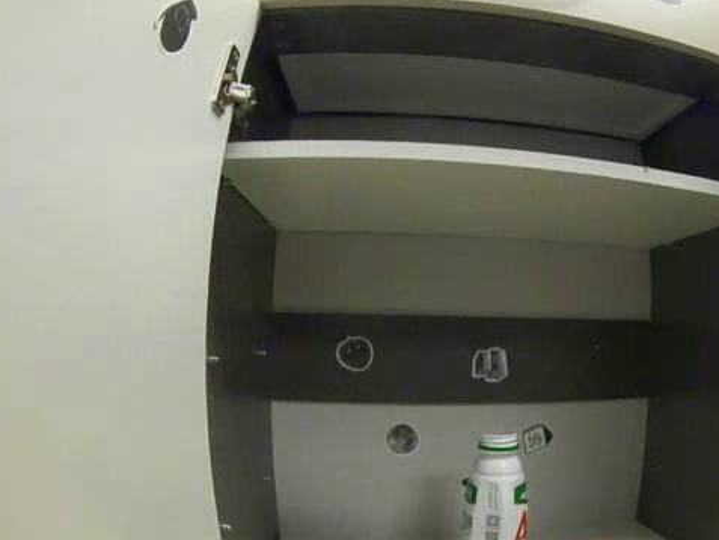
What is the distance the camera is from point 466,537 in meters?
0.380

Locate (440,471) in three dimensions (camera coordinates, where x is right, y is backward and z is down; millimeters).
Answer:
(94, -532, 277)

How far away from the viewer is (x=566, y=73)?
1.449 feet

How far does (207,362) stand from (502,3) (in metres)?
0.408

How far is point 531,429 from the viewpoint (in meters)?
0.535

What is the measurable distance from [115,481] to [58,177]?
14.9 centimetres

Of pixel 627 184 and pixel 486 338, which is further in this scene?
pixel 486 338

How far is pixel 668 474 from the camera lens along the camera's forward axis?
452mm

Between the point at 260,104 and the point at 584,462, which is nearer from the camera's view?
the point at 260,104

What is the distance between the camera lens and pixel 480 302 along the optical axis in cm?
57.0

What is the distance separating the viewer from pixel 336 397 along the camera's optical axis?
0.558m

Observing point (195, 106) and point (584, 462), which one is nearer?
point (195, 106)

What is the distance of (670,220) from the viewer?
0.427 meters

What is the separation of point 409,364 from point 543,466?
0.752 ft

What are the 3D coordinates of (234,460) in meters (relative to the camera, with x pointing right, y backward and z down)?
(-0.120, -0.397, 0.190)

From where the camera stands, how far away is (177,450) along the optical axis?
0.828 ft

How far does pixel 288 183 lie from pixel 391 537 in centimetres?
48.6

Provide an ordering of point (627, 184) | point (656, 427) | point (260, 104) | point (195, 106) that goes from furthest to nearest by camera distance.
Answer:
point (656, 427) → point (260, 104) → point (627, 184) → point (195, 106)

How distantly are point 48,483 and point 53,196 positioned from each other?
0.387 feet

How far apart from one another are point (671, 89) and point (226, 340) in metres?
0.531

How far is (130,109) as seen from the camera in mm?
200

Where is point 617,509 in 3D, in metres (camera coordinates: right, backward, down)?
(0.340, -0.505, 0.362)

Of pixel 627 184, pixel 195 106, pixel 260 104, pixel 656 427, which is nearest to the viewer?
pixel 195 106
